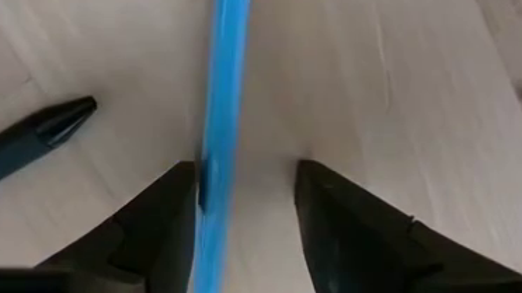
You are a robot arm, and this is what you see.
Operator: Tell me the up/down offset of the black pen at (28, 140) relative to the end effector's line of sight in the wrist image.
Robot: Up: 1.1 centimetres
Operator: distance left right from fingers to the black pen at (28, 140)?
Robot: Left: 5.2 centimetres
